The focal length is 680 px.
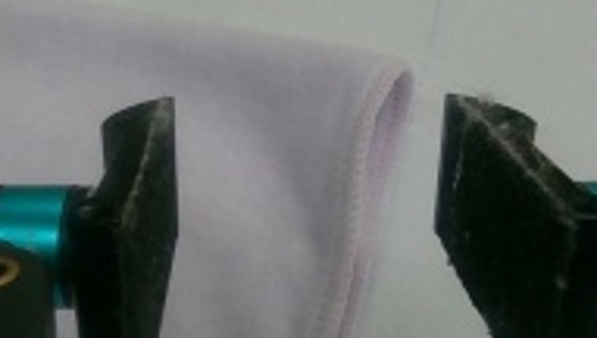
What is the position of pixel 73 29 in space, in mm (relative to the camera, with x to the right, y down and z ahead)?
(-78, -48, 227)

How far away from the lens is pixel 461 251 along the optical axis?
10.7 centimetres

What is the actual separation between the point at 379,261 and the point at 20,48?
140 mm

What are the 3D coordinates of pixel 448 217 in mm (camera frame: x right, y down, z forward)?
(24, 8, 113)

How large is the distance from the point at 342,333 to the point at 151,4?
0.134 metres

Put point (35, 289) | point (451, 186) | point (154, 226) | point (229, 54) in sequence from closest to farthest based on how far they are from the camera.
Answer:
1. point (35, 289)
2. point (154, 226)
3. point (451, 186)
4. point (229, 54)

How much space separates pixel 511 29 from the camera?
22.3 cm

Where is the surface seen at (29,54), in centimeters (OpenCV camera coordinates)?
(-9.1, -3.9, 22.1)

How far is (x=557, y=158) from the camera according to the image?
194mm

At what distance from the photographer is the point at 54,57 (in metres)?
0.220

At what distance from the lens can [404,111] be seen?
20.4 cm

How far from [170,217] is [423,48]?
0.138 metres

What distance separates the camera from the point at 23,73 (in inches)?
8.48

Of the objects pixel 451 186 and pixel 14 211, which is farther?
pixel 451 186

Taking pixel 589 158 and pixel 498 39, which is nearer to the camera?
pixel 589 158

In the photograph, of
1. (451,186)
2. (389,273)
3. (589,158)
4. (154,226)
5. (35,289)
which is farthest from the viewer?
(589,158)

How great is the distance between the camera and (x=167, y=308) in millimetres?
168

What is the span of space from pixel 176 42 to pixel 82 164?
2.15 inches

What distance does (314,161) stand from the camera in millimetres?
191

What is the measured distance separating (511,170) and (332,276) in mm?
90

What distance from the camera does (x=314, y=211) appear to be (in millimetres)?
184
